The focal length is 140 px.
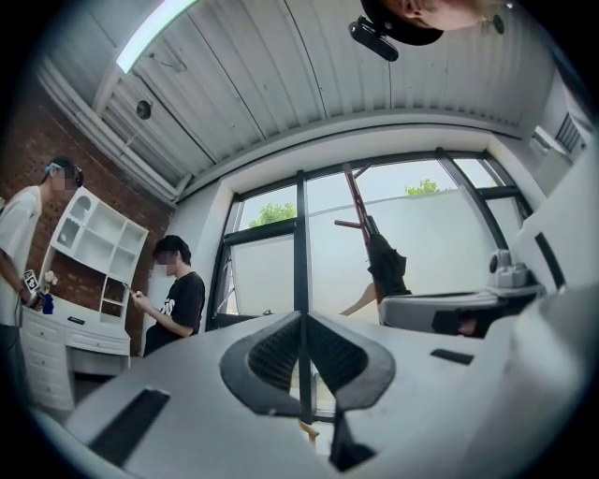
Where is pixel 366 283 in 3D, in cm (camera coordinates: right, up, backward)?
(46.6, -32.0, -92.6)

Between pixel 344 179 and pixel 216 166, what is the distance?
160.0cm

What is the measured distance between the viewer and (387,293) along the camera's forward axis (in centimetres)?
26.1

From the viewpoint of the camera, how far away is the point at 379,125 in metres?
1.055

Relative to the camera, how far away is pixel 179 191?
5.113 ft

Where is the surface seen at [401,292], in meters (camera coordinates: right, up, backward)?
(0.205, -0.109, -0.243)

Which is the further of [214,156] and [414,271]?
[214,156]

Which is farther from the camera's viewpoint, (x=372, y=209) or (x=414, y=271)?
(x=372, y=209)

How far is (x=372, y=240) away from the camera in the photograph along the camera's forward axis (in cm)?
33.5

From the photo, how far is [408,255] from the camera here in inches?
34.93

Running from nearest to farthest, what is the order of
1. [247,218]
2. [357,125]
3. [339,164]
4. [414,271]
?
[414,271] < [357,125] < [339,164] < [247,218]

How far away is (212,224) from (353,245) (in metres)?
1.380

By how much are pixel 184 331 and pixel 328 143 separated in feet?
5.788

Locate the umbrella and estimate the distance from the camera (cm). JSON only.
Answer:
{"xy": [386, 266], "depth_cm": 28.3}

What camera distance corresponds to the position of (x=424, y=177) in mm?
1068

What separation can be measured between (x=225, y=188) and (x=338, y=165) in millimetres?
1361

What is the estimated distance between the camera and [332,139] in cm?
116.7

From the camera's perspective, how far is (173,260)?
26.55 inches
